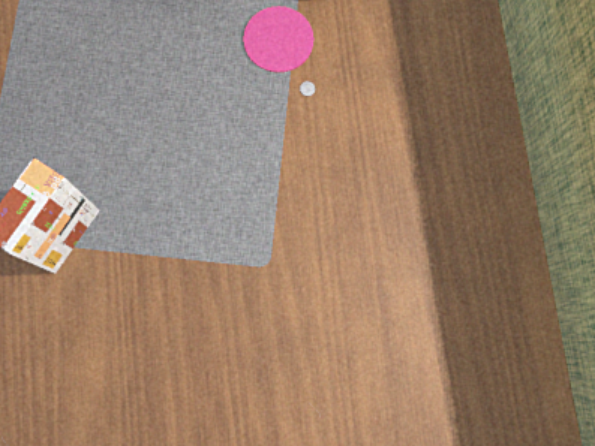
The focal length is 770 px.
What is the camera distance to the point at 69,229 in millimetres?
882

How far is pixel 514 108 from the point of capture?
992 mm

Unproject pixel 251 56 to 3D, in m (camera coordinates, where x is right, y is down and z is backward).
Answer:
(-0.060, -0.216, -0.985)

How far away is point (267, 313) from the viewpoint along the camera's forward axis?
93.2 centimetres

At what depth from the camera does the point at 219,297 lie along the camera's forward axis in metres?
0.933

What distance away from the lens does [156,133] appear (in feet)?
3.166

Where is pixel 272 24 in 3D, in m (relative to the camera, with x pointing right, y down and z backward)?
(-0.033, -0.259, -0.994)

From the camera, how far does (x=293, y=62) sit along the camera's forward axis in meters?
0.986

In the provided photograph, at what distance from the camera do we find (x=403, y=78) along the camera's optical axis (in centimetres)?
99.3

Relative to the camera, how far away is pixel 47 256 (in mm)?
865

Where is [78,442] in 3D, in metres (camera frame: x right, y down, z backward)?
(-0.253, 0.253, -0.896)

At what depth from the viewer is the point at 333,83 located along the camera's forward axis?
98.8 cm
